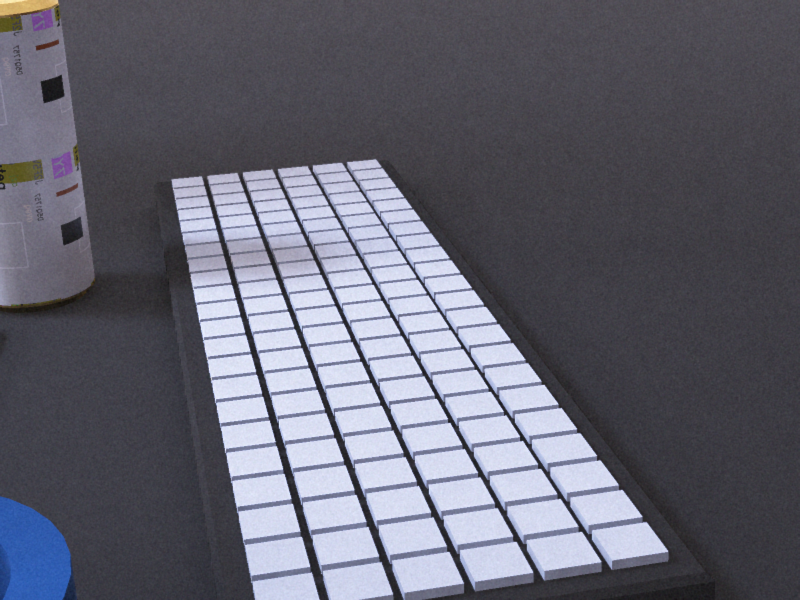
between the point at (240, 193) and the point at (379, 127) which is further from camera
The point at (379, 127)

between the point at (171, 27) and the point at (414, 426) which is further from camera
The point at (171, 27)

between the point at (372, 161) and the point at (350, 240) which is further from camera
The point at (372, 161)

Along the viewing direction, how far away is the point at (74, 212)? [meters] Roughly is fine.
0.60 meters

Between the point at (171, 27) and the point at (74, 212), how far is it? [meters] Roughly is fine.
0.70 meters

